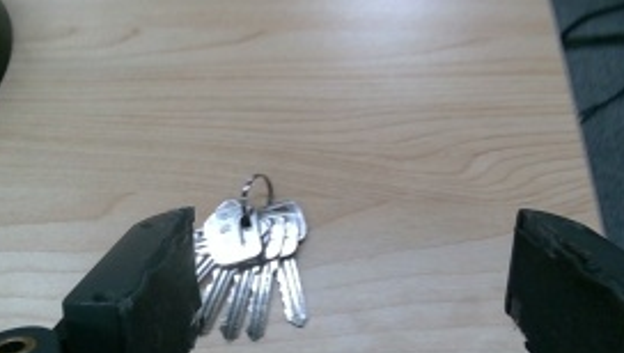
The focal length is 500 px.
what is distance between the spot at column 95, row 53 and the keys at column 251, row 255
14.0 cm
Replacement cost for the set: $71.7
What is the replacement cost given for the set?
$71.7
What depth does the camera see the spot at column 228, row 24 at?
26.7 cm
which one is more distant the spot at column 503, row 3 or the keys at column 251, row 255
the spot at column 503, row 3
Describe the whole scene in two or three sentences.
A bunch of silver keys on a ring lies on a light wooden surface with a visible grain. Two dark gripper fingers reach in from the lower left and lower right, with the keys close to the left one. Past the right edge of the surface there is a darker floor with black cables on it.
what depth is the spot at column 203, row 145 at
22.8 cm
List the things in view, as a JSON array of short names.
["bunch of keys", "key ring", "wooden table", "gripper fingers", "black cables", "carpet"]
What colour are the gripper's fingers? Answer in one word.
Black
